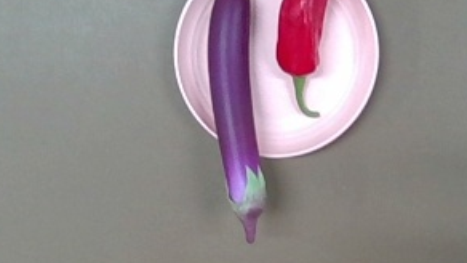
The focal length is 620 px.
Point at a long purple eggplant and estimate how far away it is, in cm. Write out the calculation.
Position in the image: (232, 5)
Endpoints: (213, 112), (251, 108)
Size in the image = √((251 - 213)² + (112 - 108)²) = 38 px
Real size ≈ 3.6 cm
Distance = focal length · real size / size in the image = 620 · 3.6 / 38 = 58.7 cm
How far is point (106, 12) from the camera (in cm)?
62.7
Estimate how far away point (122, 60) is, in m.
0.636
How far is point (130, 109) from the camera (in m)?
0.646
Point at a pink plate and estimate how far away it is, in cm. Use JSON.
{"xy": [339, 89], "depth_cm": 61.8}
